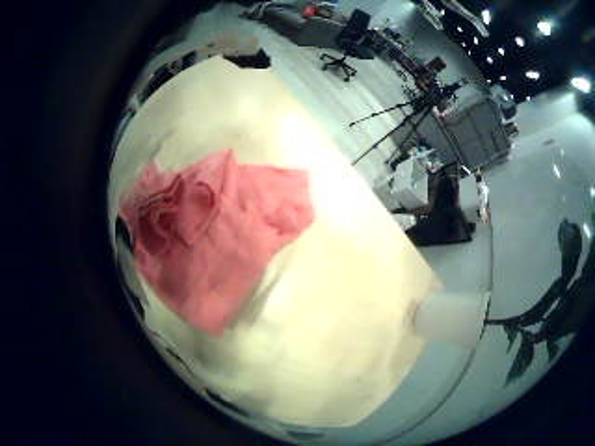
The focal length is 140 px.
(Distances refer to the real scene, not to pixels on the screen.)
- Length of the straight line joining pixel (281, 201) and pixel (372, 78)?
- 3.484 m
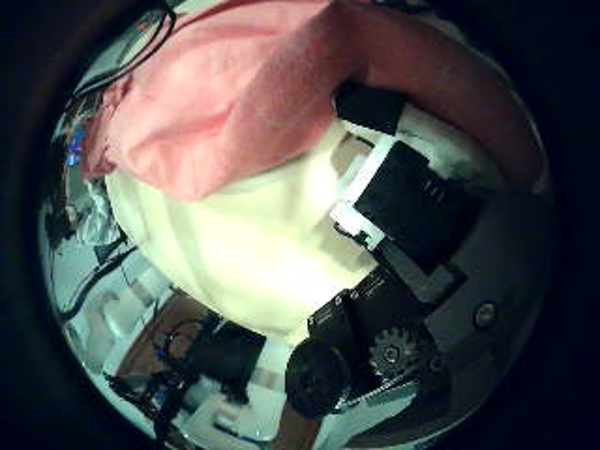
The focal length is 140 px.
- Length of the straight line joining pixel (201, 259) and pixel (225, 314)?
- 0.183 m
